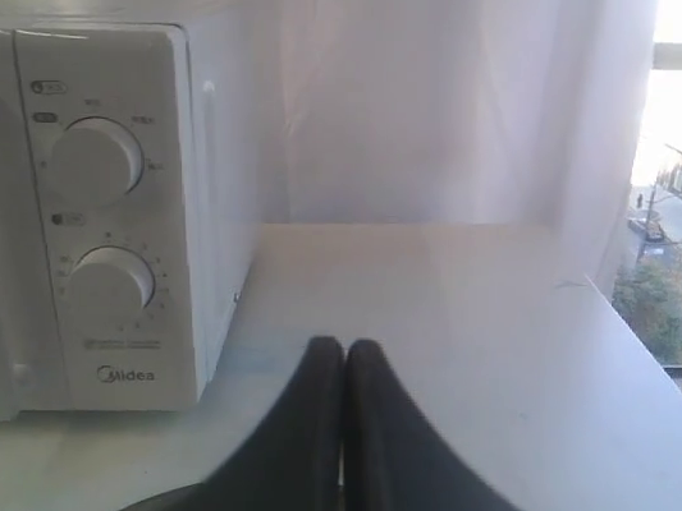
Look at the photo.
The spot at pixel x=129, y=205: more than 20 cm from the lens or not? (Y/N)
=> Y
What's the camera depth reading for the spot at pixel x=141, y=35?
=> approx. 29.8 cm
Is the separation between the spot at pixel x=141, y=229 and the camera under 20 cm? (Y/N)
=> N
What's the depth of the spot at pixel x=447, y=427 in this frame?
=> approx. 41.9 cm
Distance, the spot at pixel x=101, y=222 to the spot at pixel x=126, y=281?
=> approx. 3.4 cm
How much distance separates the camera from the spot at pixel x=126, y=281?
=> approx. 34.5 cm
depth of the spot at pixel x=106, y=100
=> approx. 30.9 cm
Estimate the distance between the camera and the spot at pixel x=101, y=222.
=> approx. 33.9 cm
